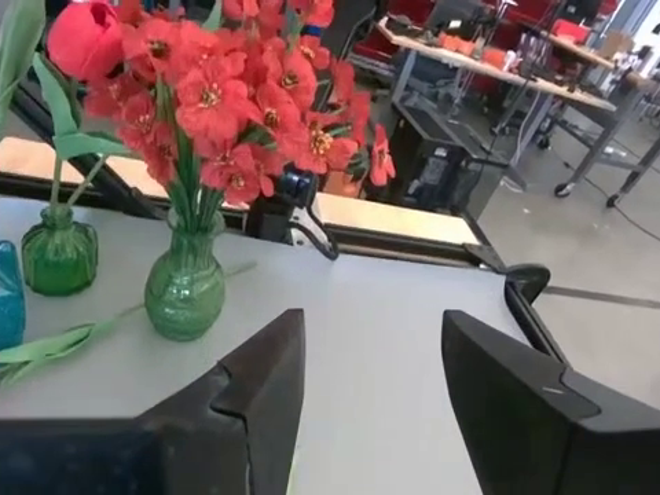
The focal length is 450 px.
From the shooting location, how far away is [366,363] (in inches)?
19.04

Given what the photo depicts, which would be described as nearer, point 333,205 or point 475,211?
point 333,205

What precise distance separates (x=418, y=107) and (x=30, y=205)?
2.26m

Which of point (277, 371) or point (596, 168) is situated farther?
point (596, 168)

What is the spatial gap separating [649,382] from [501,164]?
121.8cm

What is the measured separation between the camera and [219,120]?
8.33 inches

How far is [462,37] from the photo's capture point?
3014mm

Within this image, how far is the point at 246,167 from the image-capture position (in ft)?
0.87

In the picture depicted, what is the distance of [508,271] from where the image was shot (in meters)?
0.67

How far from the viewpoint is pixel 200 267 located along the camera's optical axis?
399mm

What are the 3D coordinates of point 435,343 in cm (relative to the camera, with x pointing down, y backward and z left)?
(11.7, -54.0, -12.8)

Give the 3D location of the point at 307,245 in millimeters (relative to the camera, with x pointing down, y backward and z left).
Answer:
(-3, -600, 31)

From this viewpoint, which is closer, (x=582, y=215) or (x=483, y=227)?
(x=483, y=227)

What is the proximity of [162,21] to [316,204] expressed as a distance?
1.484ft

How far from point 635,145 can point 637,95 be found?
3.031 feet

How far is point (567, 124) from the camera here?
3746 millimetres

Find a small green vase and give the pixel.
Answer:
[61, 255]

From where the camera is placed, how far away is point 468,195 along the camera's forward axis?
2.31 m
